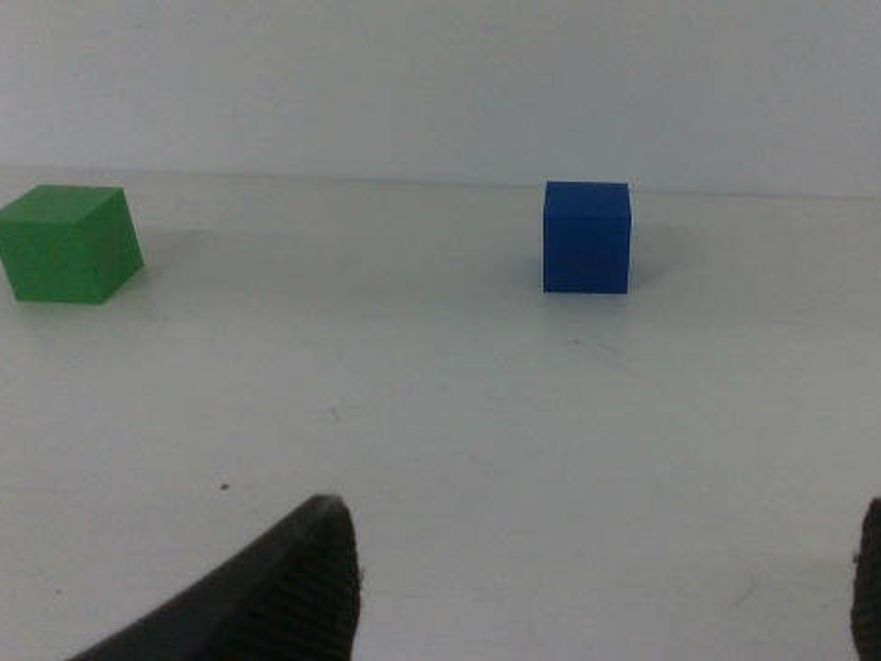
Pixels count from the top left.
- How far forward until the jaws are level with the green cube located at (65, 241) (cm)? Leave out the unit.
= 34.0
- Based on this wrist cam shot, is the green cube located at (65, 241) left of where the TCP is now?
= Yes
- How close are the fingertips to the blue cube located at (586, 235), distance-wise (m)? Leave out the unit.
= 0.365
